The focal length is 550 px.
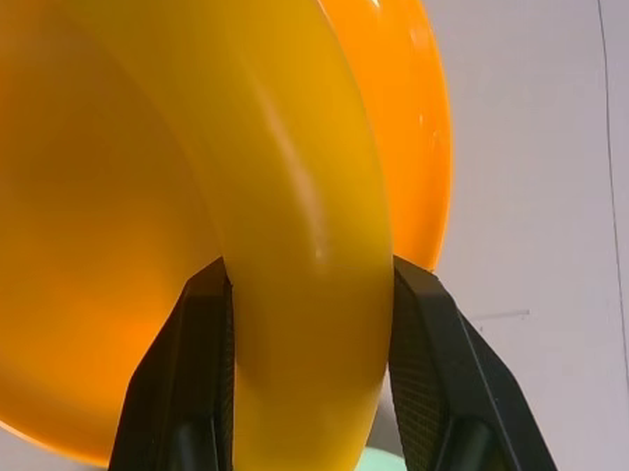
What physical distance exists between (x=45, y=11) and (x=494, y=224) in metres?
0.185

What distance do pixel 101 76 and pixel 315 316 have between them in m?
0.088

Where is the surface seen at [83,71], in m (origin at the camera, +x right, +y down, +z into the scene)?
(-0.060, -0.043, 0.139)

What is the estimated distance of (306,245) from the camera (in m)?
0.099

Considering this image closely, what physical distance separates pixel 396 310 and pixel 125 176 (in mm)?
83

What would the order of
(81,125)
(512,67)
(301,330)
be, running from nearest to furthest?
(301,330) < (81,125) < (512,67)

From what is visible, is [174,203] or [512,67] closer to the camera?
[174,203]

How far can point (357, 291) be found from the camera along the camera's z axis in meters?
0.105

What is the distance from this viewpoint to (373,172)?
103 mm

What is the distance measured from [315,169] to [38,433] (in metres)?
0.104

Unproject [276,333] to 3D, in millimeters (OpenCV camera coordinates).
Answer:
(-8, 19, 106)

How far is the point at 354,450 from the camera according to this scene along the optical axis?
122mm

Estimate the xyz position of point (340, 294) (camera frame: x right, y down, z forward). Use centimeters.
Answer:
(0.5, 1.1, 10.4)

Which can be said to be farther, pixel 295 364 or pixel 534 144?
pixel 534 144

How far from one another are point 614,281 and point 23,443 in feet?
0.909

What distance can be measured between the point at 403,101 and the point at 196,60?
4.56 inches

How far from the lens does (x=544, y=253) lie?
26.0 centimetres

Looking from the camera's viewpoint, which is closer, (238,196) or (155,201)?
(238,196)

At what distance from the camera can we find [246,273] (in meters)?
0.104

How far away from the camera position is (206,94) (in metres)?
0.090

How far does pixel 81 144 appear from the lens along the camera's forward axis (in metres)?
0.141

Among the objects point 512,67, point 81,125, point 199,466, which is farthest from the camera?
point 512,67

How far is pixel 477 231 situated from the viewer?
0.763 ft
